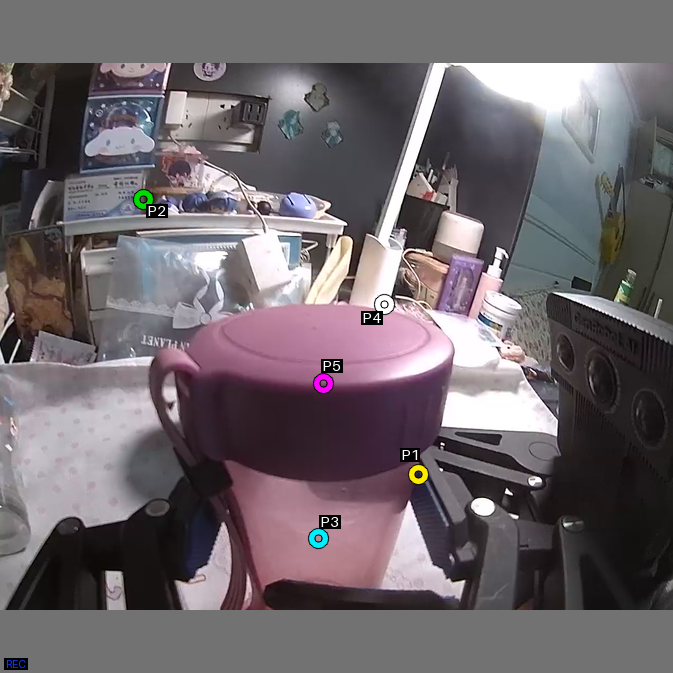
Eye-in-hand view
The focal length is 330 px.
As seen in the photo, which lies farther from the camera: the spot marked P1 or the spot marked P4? The spot marked P4
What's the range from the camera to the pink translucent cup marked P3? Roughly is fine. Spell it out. Seventy-seven millimetres
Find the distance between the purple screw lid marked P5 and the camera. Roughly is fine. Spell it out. Sixty-one millimetres
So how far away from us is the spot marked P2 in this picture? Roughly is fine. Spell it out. Two hundred eighty-eight millimetres
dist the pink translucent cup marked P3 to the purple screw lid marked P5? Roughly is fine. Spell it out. Forty-nine millimetres
